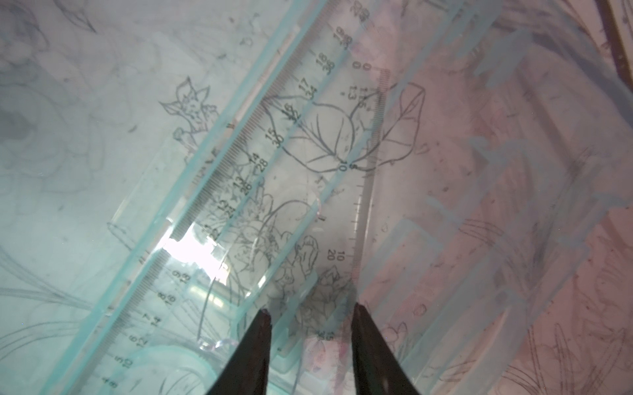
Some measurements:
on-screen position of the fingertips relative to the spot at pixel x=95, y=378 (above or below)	above
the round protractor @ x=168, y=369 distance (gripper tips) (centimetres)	7
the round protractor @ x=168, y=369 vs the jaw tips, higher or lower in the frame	lower
